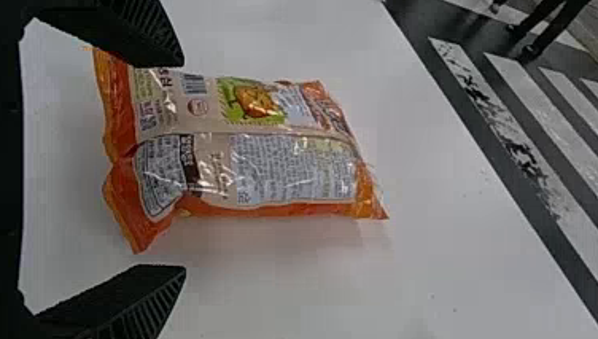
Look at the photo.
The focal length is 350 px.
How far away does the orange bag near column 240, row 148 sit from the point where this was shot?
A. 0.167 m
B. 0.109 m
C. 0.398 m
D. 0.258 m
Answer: D. 0.258 m
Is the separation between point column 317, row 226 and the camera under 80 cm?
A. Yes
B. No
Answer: A. Yes
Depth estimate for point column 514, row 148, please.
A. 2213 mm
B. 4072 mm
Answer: A. 2213 mm
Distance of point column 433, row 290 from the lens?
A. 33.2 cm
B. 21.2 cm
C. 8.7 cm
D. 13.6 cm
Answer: A. 33.2 cm
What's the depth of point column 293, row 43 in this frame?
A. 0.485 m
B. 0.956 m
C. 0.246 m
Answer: A. 0.485 m
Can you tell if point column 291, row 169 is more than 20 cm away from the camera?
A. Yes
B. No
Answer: A. Yes
